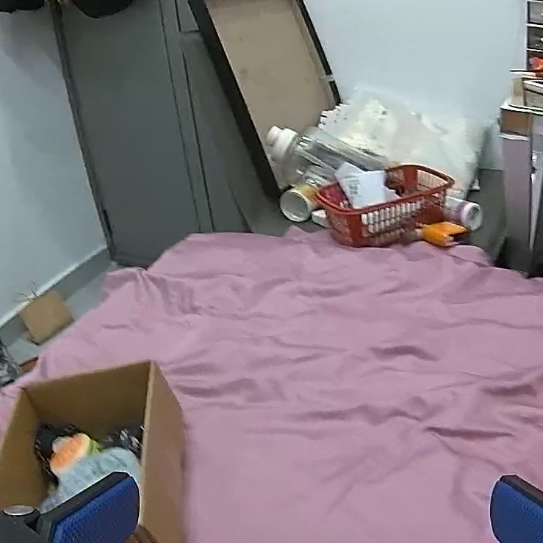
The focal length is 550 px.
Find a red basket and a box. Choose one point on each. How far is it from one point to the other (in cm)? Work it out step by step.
Red basket: pixel (405, 217), depth ≈ 84.0 cm
Box: pixel (112, 400), depth ≈ 52.3 cm
Gap in the image plane ≈ 43.0 cm
Depth gap = 84.0 − 52.3 = 31.7 cm
Straight-line distance = √(gap in the image plane² + depth gap²) = √(43.0² + 31.7²) = 53.4 cm
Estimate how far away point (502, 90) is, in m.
1.006
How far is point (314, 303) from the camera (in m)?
0.705
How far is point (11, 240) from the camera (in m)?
1.492
